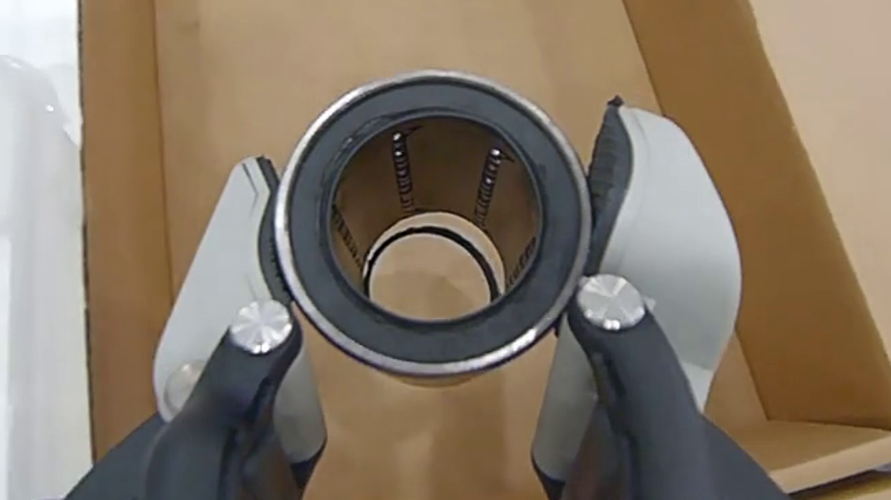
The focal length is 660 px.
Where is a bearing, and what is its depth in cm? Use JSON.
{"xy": [433, 348], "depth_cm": 10.2}
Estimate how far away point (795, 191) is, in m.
0.206
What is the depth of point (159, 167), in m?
0.246
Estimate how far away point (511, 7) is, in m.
0.288
